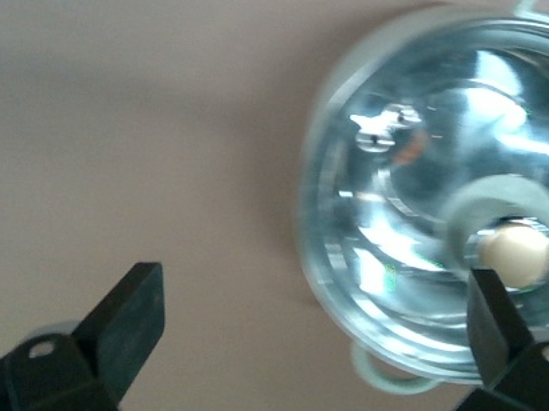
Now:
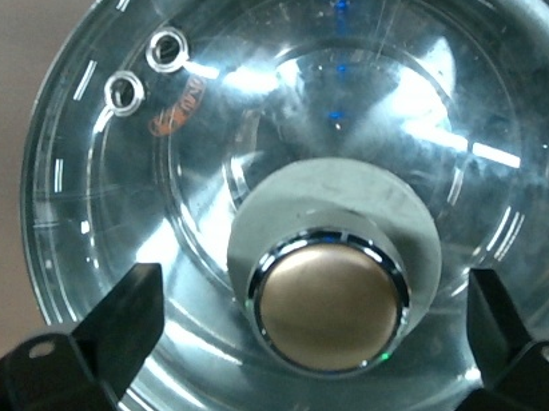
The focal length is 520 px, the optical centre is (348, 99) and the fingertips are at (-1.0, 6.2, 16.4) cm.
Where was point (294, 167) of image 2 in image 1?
[483, 181]
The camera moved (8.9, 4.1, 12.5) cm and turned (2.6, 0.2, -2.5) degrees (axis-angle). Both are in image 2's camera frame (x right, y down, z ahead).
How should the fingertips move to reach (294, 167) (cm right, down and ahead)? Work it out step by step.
In image 1: (483, 181)
Lens distortion: small
Without the rotation = (483, 181) rotated by (-2.6, -0.2, 2.5) degrees = (478, 211)
Parallax in x = 478 − 294 = 184 px
Pixels from centre = 478 − 348 = 130 px
Depth = (focal length × move right − pixels from centre × move ahead) / parallax = (520 × 8.9 − 130 × 12.5) / 184 = (4628 − 1625) / 184 = 3003 / 184 = 16.3 cm
Right of the camera = (x − centre x) × depth / focal length = (294 − 348) × 16.3 / 520 = -1.7 cm
Down from the camera = (y − centre y) × depth / focal length = (167 − 99) × 16.3 / 520 = 2.1 cm
Offset = (right, down, depth) − fingertips = (-1.7, 2.1, 16.3) − (-1.0, 6.2, 16.4) = (-0.7, -4.1, -0.1) cm
Between the fingers? no
